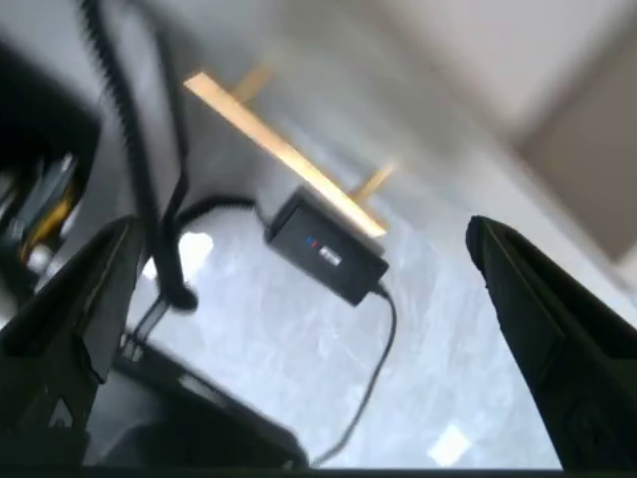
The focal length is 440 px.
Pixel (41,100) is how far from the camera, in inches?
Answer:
About 15.6 in.
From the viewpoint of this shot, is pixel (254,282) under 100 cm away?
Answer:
Yes.
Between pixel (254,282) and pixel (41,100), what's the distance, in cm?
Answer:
About 46.7 cm.
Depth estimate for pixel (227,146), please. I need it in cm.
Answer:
About 68.4 cm.
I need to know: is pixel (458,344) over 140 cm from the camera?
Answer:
No.
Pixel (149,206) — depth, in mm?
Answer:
About 444 mm.
